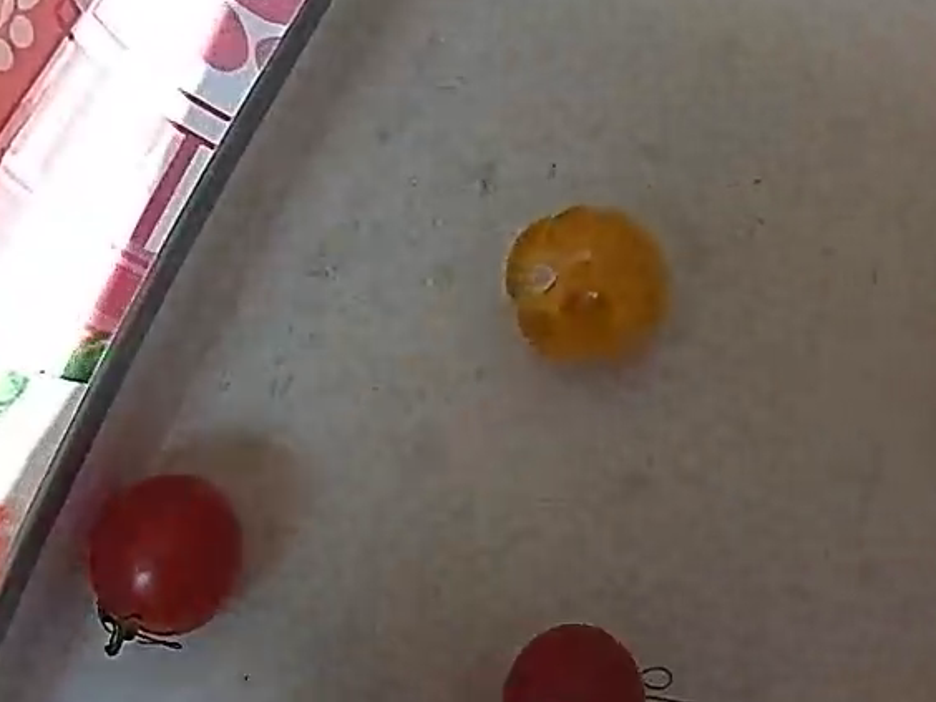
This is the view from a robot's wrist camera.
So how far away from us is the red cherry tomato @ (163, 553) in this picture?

That's 130 mm.

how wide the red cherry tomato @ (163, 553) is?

The red cherry tomato @ (163, 553): about 21 mm.

